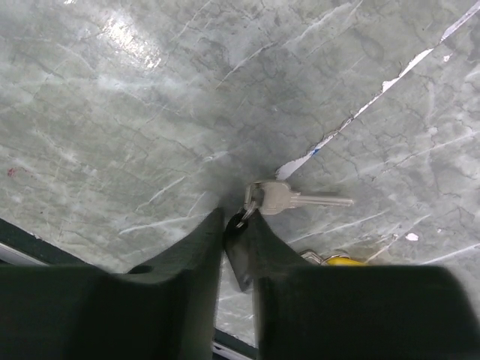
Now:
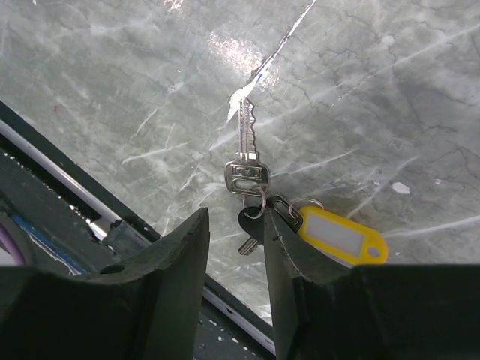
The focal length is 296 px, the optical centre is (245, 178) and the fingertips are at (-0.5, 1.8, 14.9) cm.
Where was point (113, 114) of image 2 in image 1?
[116, 181]
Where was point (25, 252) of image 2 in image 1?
out of view
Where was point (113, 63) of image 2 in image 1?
[128, 124]
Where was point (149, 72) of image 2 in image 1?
[182, 138]
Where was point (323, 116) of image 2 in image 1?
[366, 186]
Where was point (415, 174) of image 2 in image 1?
[425, 226]
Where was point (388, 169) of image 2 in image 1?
[406, 224]
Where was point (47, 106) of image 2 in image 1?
out of view
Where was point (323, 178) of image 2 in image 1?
[353, 234]
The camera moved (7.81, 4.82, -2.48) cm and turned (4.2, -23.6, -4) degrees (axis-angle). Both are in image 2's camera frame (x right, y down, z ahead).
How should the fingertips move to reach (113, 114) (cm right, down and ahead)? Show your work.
Same point in image 1: (116, 181)
Lens distortion: small
Without the rotation = (116, 181) rotated by (-4.2, 23.6, 4) degrees = (244, 198)
Shift in x = 244 − 113 = 131 px
Pixels from centre = 244 − 245 = -1 px
Depth = (focal length × move right − pixels from centre × move ahead) ÷ shift = (296 × 7.81 − (-1) × (-2.48)) ÷ 131 = (2311.76 − 2.48) ÷ 131 = 2309.28 ÷ 131 = 17.6 cm
Right of the camera = (x − centre x) × depth ÷ focal length = (113 − 245) × 17.6 ÷ 296 = -7.8 cm
Down from the camera = (y − centre y) × depth ÷ focal length = (114 − 178) × 17.6 ÷ 296 = -3.8 cm
From the fingertips = (right, down, depth) − fingertips = (-7.8, -3.8, 17.6) − (-0.5, 1.8, 14.9) = (-7.3, -5.6, 2.7) cm
Is that point where the fingertips would close? no
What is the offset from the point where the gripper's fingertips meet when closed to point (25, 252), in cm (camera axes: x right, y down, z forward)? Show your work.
Same point in image 1: out of view, so can't triangulate
Depth ≈ 27.3 cm
Right of the camera ≈ -20.6 cm
Down from the camera ≈ 6.9 cm
From the fingertips = (right, down, depth) − fingertips = (-20.6, 6.9, 27.3) − (-0.5, 1.8, 14.9) = (-20.1, 5.1, 12.4) cm
Is that point where the fingertips would close? no
